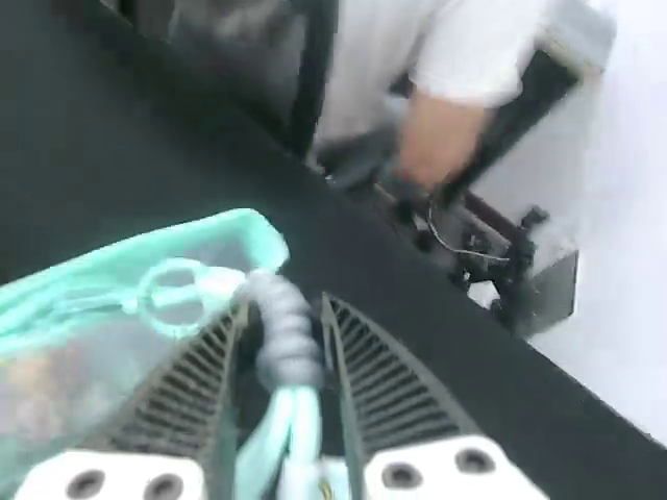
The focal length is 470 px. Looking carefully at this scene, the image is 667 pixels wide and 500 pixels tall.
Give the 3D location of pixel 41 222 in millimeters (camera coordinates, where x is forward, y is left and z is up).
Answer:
(374, 225, 18)

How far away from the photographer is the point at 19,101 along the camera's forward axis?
0.432m

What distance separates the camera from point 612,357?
0.770 metres

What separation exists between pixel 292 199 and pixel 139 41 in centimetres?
26.1

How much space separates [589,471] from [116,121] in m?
0.562

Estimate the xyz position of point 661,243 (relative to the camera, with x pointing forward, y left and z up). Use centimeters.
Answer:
(82.3, -57.8, 0.3)

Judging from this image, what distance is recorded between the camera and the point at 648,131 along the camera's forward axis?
3.326ft

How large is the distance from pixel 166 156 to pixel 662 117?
3.363 ft

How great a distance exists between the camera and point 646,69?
105.3 cm

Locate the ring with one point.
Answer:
(172, 293)

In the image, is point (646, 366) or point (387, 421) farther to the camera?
point (646, 366)

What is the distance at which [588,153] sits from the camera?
1161 millimetres

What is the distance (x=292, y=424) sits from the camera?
0.367 feet

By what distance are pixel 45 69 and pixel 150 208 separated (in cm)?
18.9

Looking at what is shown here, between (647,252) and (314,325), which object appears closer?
(314,325)

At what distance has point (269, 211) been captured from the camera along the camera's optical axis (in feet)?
1.555

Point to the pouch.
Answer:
(95,314)

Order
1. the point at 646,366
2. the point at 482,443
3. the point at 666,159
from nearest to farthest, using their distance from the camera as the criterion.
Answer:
1. the point at 482,443
2. the point at 646,366
3. the point at 666,159

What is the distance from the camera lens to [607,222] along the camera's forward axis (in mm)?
997
